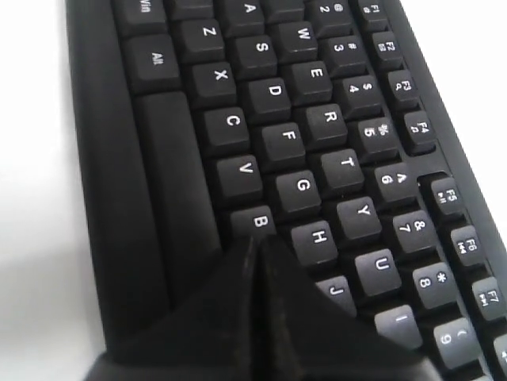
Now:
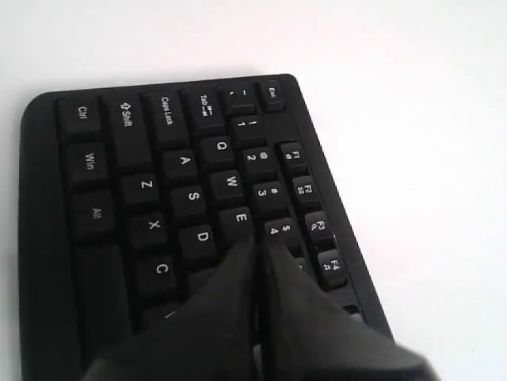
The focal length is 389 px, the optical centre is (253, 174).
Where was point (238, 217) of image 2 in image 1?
[314, 72]
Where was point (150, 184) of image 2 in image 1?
[213, 31]
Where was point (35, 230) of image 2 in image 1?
[90, 76]
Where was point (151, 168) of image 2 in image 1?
[213, 14]
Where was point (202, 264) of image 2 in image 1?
[276, 120]
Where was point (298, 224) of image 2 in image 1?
[380, 85]
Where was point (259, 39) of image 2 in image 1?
out of view
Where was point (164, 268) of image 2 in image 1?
[235, 120]
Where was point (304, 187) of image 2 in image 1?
[386, 45]
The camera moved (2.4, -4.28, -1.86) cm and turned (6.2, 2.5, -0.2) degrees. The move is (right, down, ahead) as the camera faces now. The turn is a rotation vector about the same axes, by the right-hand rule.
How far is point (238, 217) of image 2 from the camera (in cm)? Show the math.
Same point in image 1: (314, 72)
Lens distortion: small
Corrected for the turn = (314, 72) rotated by (-6.2, -2.5, 0.2) degrees = (296, 117)
Shift in y = 117 - 217 = -100 px
Pixels from centre = 117 - 174 = -57 px
Depth = (focal length * move down - pixels from centre * move ahead) / shift = (389 * (-4.28) - (-57) * (-1.86)) / (-100) = (-1664.92 - 106.02) / (-100) = -1770.94 / (-100) = 17.7 cm
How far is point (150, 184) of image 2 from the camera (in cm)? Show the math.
Same point in image 1: (213, 31)
Lens distortion: small
Corrected for the turn = (213, 31) rotated by (-6.2, -2.5, 0.2) degrees = (198, 76)
Shift in y = 76 - 184 = -108 px
Pixels from centre = 76 - 174 = -98 px
Depth = (focal length * move down - pixels from centre * move ahead) / shift = (389 * (-4.28) - (-98) * (-1.86)) / (-108) = (-1664.92 - 182.28) / (-108) = -1847.2 / (-108) = 17.1 cm
